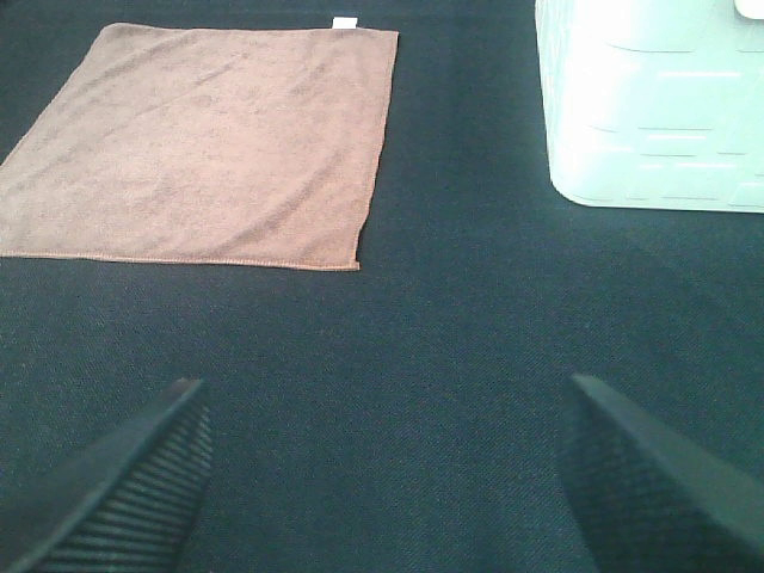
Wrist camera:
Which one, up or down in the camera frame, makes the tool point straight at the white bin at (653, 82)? up
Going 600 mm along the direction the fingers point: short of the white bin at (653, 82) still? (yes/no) no
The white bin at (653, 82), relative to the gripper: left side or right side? right
